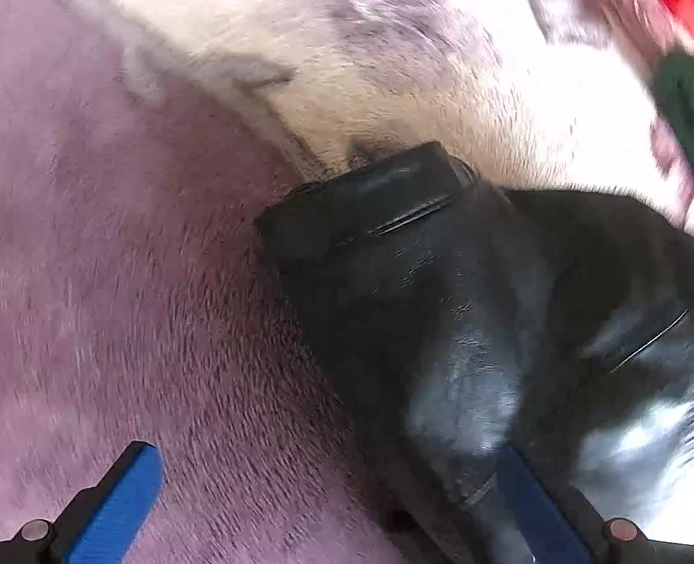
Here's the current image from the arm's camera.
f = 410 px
Estimate how far from the lens pixel (12, 250) is. In cm, please. Roughly is fine. Answer: 14 centimeters
What distance separates pixel (147, 456) from the camera (cm)? Roughly is fine. Answer: 10 centimeters
Tell me how far into the scene pixel (4, 249) sits, measured from the camera. In cm, please. Roughly is fine. Answer: 14 centimeters
Pixel (176, 483): less than 23 centimeters from camera? Yes or no? Answer: Yes
What's the camera's distance to pixel (67, 113) (cm)? Roughly is fine. Answer: 16 centimeters
Give me the range from the camera to pixel (352, 111). In cm, please. Roughly is fine. Answer: 20 centimeters
Please verify whether the lens is less than 60 centimeters from pixel (578, 163). Yes or no? Answer: Yes
